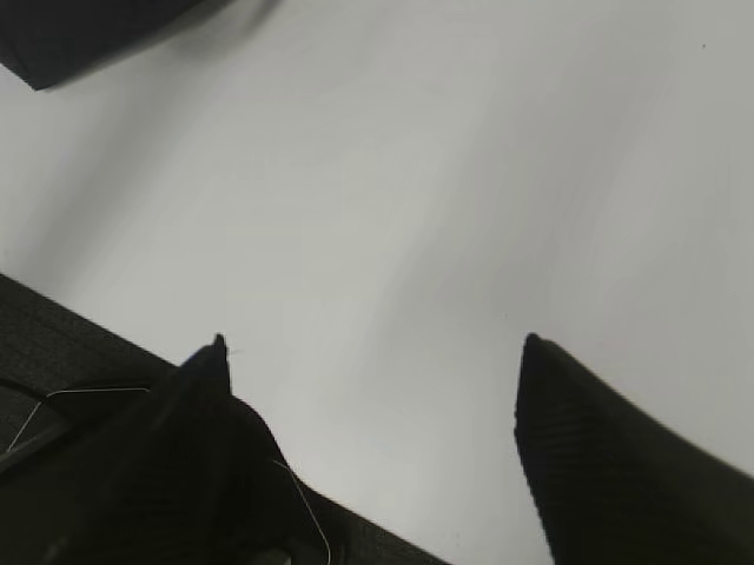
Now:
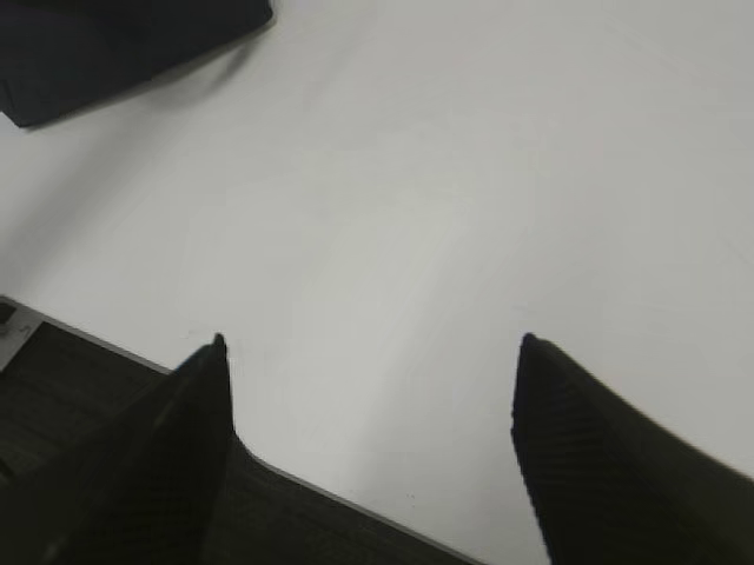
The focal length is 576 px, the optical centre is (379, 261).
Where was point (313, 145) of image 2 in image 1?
[364, 116]
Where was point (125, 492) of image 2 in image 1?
on the gripper
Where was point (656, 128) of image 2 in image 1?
out of view
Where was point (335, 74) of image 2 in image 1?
[394, 9]
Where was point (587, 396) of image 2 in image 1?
on the gripper
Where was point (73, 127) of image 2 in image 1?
[94, 83]
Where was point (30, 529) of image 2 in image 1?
on the gripper
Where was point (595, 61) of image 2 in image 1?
out of view
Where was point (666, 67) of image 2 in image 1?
out of view
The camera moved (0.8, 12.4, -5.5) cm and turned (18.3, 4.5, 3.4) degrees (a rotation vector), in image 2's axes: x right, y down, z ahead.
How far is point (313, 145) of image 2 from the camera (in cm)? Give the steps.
Match in image 1: (364, 116)
Lens distortion: small
Corrected for the turn = (364, 116) rotated by (-18.3, -4.5, -3.4) degrees = (316, 305)
Parallax in y = 305 − 145 = 160 px
Pixels from centre = 305 − 261 = 44 px
Depth = (focal length × move down − pixels from centre × move ahead) ÷ parallax = (576 × 12.4 − 44 × (-5.5)) ÷ 160 = (7142.4 − (-242)) ÷ 160 = 7384.4 ÷ 160 = 46.2 cm
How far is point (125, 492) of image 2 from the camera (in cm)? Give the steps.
Match in image 1: it moves with the camera, so can't triangulate
Depth by eye ≈ 7.2 cm
